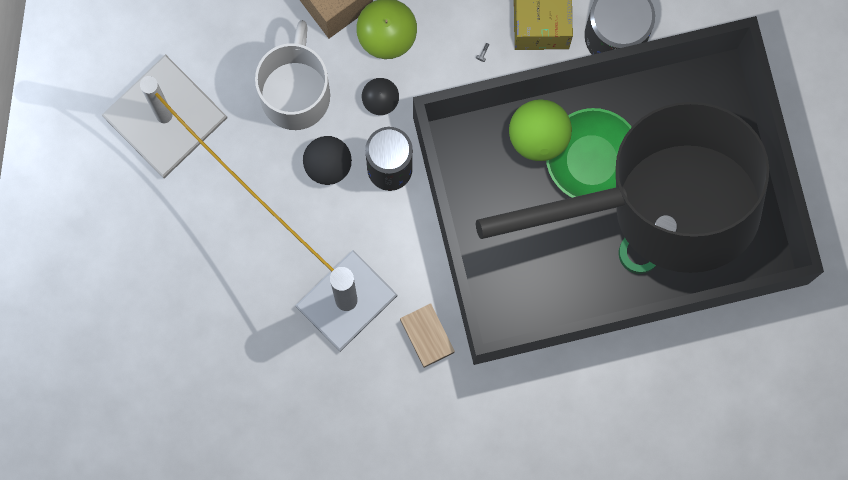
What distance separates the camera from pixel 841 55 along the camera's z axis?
10.189 feet

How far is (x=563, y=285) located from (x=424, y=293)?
16.1cm

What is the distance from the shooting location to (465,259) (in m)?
3.067

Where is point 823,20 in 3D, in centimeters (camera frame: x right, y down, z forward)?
(47.0, -25.9, 311.1)

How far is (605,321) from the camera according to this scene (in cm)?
294.0

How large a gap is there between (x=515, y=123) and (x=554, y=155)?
58 millimetres

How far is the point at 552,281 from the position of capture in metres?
3.064

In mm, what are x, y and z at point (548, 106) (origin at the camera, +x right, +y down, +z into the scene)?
(141, -151, 2995)

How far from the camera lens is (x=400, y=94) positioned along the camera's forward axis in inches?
121.92

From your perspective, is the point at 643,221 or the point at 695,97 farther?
the point at 695,97

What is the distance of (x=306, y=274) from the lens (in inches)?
120.75

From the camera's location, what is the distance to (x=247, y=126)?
309.1 centimetres

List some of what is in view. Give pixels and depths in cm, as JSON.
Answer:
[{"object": "can", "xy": [618, 24], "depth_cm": 299.7}, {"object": "ball", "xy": [327, 160], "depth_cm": 302.8}]

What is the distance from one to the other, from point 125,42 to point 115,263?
26.2 centimetres

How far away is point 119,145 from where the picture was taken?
3087mm

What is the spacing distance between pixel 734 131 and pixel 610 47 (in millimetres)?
170
